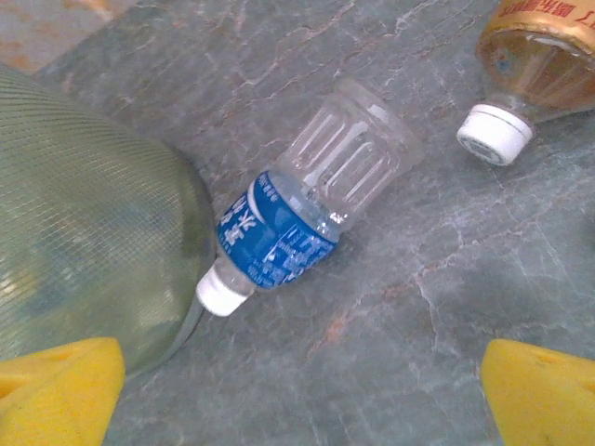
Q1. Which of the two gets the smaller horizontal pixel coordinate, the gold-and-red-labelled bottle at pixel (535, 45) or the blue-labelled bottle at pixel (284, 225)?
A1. the blue-labelled bottle

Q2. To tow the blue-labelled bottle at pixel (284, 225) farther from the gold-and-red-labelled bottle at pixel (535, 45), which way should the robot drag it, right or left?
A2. left

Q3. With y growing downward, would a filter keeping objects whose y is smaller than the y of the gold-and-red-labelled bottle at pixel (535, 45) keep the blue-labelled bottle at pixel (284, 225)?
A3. no

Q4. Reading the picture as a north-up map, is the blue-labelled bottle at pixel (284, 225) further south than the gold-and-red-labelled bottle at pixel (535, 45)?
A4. yes

